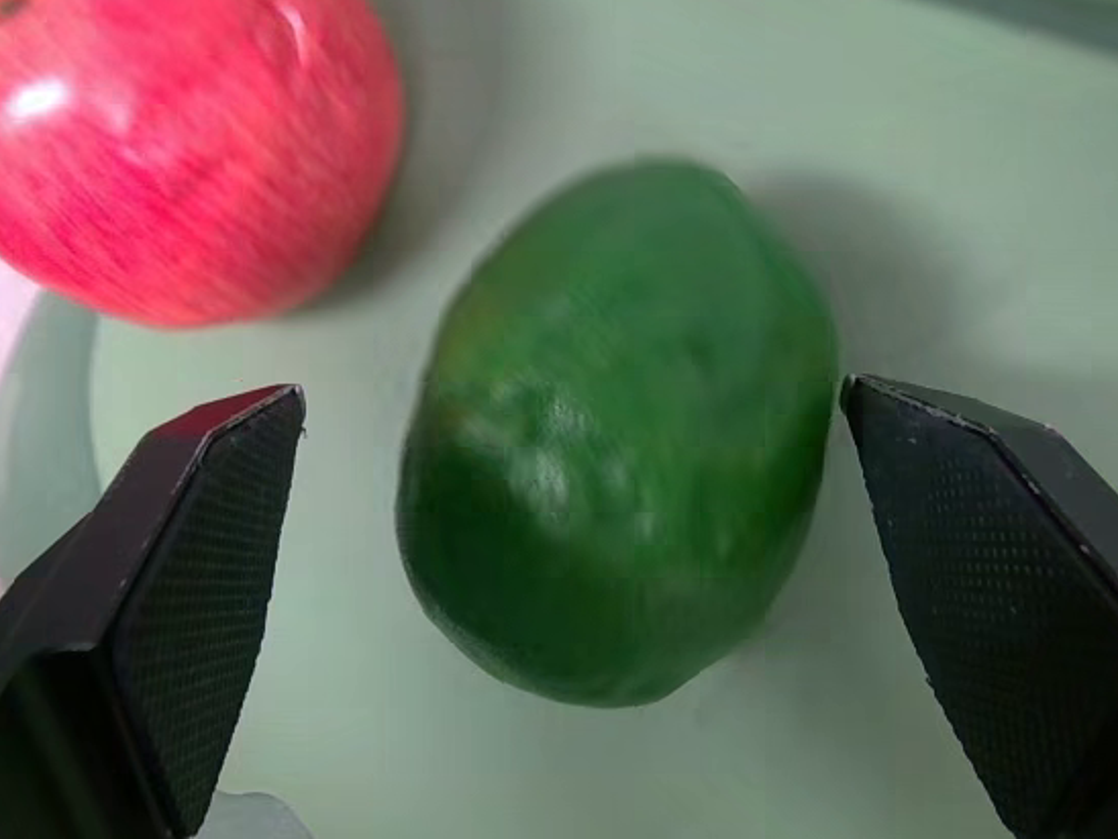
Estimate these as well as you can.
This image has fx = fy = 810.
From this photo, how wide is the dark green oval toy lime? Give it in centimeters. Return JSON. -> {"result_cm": 4.9}
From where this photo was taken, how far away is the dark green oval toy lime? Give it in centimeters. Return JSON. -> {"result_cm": 8.7}
